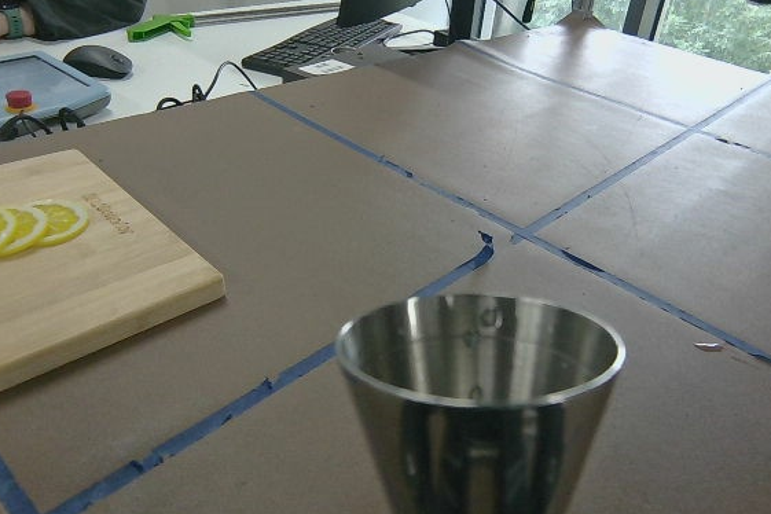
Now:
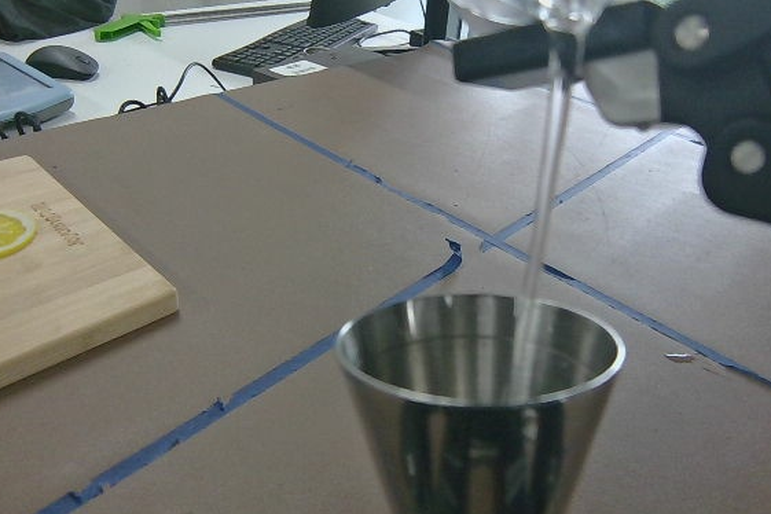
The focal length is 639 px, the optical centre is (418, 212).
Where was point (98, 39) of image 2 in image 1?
[131, 39]
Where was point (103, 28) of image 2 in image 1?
[135, 28]
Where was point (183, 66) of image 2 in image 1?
[216, 65]
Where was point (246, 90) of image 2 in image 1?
[277, 88]
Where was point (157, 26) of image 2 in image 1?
[187, 27]
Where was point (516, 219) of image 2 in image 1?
[545, 213]
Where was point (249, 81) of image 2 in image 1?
[278, 80]
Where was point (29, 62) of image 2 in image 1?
[66, 61]
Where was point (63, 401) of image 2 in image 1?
[122, 378]
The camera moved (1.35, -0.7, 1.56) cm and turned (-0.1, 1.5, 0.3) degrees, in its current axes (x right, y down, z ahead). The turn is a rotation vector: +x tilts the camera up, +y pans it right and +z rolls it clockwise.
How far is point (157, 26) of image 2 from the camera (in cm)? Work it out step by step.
Match in image 1: (187, 27)
Lens distortion: small
With the camera's turn undone = (187, 27) rotated by (0.1, -1.5, -0.3) degrees = (167, 25)
Disparity in x = 167 - 157 = 10 px
Pixels from centre = 167 - 418 = -251 px
Depth = (focal length · move right - pixels from centre · move ahead) / disparity = (639 · 1.35 - (-251) · 1.56) / 10 = (862.65 - (-391.56)) / 10 = 1254.21 / 10 = 125.4 cm
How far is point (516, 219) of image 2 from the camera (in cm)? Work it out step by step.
Match in image 1: (545, 213)
Lens distortion: small
With the camera's turn undone = (545, 213) rotated by (0.1, -1.5, -0.3) degrees = (528, 211)
Disparity in x = 528 - 516 = 12 px
Pixels from centre = 528 - 418 = 110 px
Depth = (focal length · move right - pixels from centre · move ahead) / disparity = (639 · 1.35 - 110 · 1.56) / 12 = (862.65 - 171.6) / 12 = 691.05 / 12 = 57.6 cm
